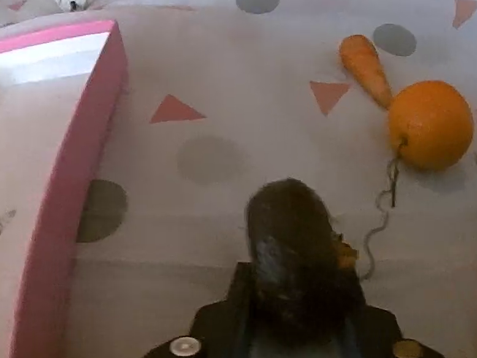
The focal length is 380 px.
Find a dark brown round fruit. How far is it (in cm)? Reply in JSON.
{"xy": [294, 241], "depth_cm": 9.4}
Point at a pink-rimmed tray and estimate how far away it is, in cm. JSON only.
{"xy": [64, 179], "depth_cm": 11.3}
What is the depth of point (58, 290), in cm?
10.1
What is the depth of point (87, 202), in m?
0.14
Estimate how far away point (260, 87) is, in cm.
19.4
